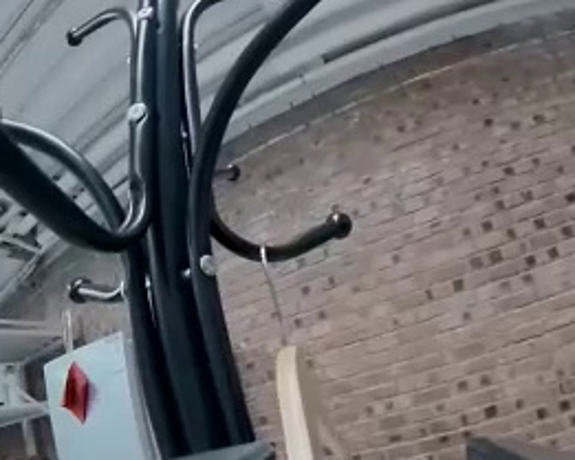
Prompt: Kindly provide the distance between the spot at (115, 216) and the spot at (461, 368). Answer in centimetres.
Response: Around 116.3 cm, point to point.

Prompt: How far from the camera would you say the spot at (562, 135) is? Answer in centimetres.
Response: 106.6 cm from the camera.

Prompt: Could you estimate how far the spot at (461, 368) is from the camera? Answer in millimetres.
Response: Looks like 984 mm.

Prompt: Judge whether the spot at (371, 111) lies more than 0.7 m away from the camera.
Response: Yes.

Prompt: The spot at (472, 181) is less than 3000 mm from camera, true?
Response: Yes.

